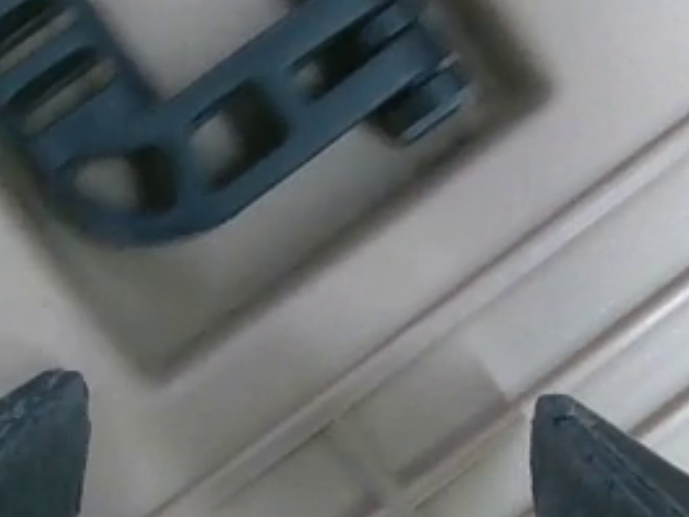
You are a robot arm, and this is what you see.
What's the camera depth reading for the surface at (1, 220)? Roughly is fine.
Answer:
15 cm.
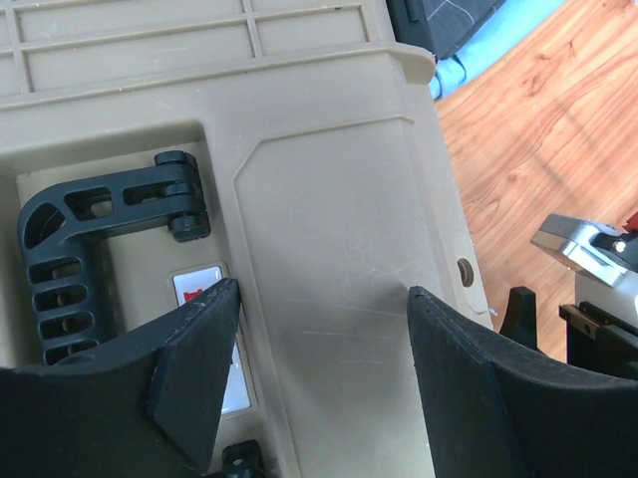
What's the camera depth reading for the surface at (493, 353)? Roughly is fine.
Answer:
8 cm.
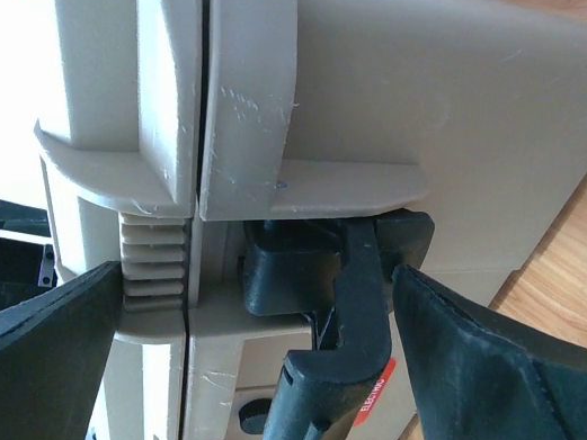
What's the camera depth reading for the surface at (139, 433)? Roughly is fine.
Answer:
22 cm.
